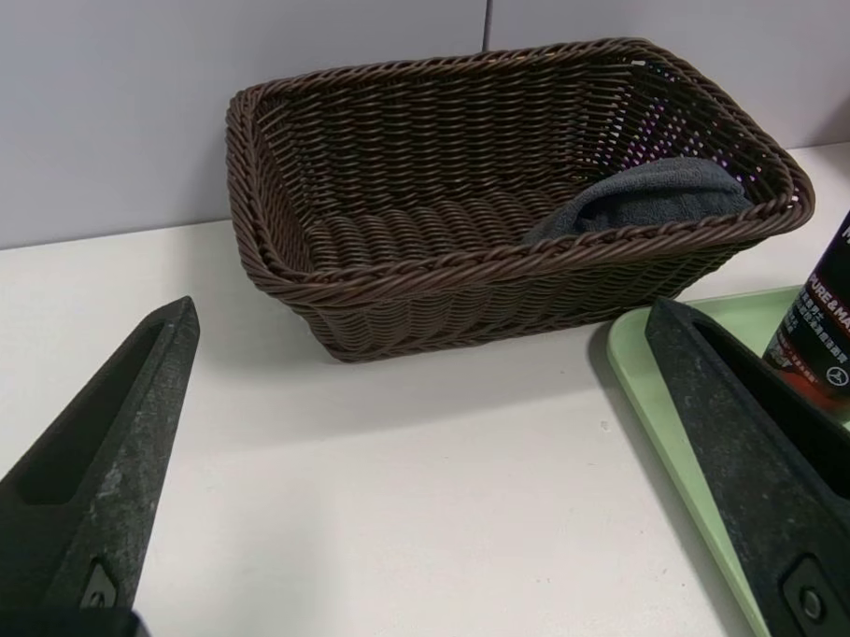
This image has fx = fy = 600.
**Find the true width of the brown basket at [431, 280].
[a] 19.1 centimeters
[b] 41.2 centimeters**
[a]

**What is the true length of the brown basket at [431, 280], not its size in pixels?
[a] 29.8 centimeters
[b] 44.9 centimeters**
[a]

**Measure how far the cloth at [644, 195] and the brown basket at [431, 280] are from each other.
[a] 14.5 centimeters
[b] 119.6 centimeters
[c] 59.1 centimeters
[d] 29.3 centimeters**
[a]

